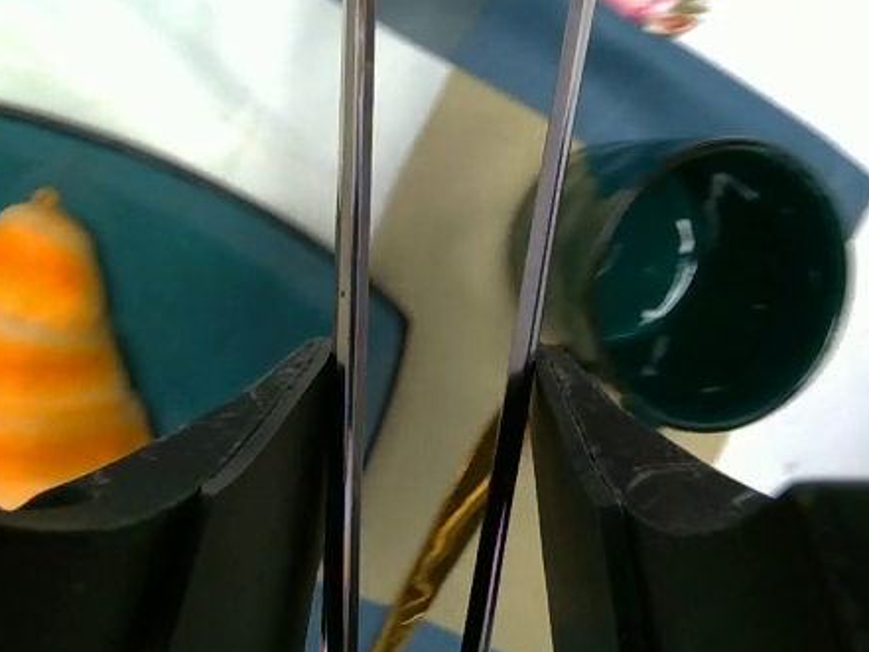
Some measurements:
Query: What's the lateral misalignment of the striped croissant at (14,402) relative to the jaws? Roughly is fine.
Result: Left: 12 cm
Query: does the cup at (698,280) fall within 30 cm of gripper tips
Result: Yes
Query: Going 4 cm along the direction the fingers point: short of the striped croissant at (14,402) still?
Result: No
